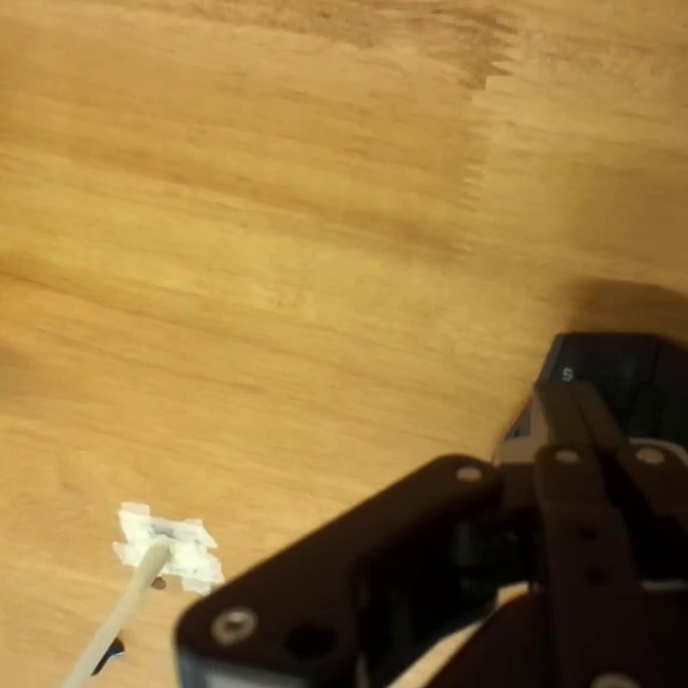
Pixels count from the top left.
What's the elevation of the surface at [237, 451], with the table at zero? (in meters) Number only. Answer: 0.000
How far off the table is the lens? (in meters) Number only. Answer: 0.187
